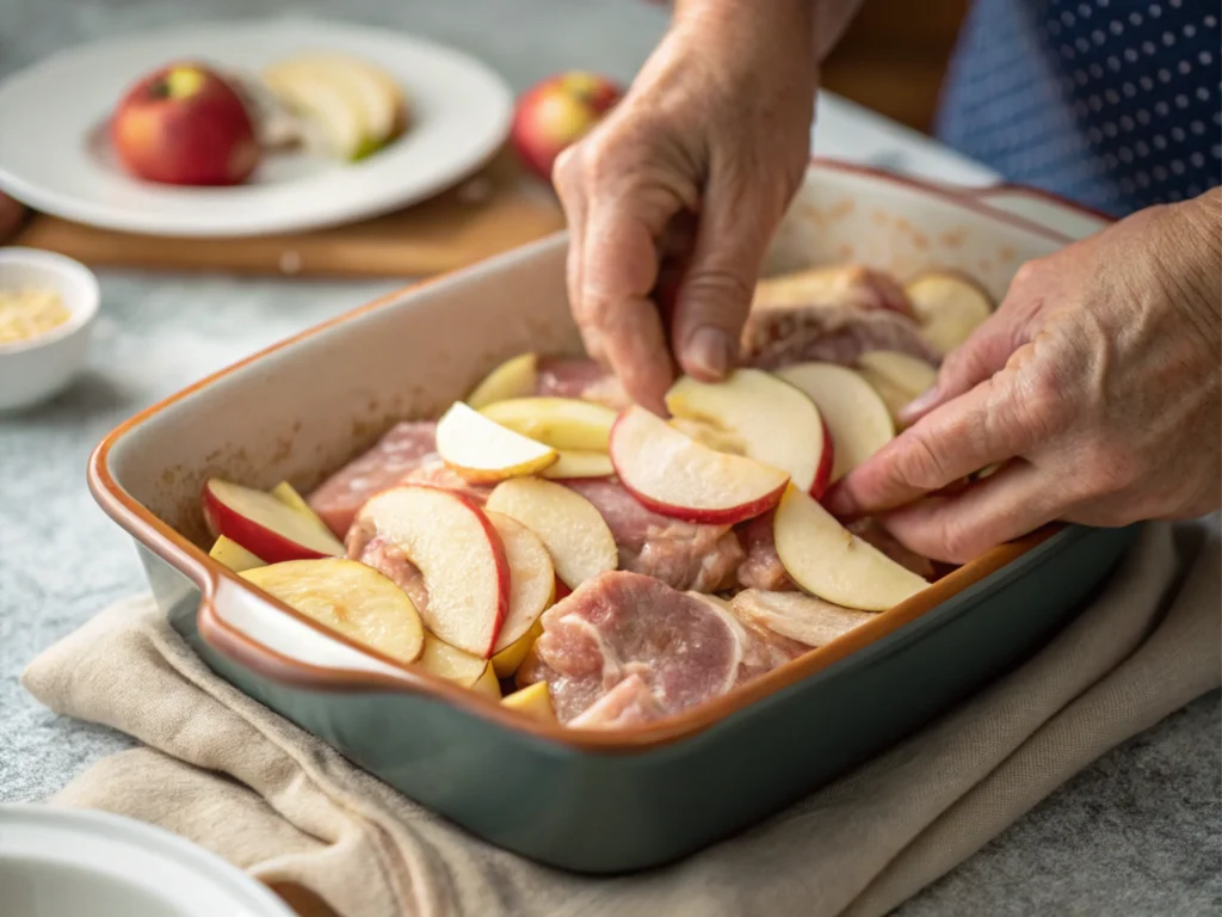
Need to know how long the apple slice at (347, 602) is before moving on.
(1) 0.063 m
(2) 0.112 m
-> 1
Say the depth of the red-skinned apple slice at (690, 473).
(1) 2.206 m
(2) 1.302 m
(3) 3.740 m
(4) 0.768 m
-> 4
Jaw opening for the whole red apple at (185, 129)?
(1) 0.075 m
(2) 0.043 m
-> 1
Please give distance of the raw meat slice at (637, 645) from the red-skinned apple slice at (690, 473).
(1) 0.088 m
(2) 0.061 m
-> 1
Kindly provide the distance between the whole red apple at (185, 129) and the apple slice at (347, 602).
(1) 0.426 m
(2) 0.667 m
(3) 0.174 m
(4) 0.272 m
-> 1
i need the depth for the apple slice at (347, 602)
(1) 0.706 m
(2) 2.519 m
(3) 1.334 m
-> 1
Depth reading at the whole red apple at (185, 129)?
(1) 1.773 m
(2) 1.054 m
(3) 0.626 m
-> 2
